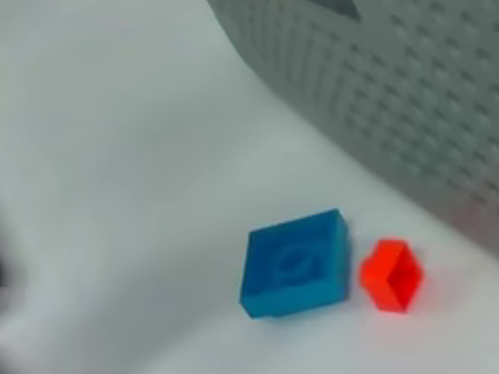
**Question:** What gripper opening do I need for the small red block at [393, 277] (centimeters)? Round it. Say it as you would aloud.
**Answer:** Two centimetres.

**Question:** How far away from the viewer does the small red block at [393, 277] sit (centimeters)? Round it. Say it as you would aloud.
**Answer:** Thirty-seven centimetres.

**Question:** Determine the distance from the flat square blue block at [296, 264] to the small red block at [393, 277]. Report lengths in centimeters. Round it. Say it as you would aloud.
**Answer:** Four centimetres.

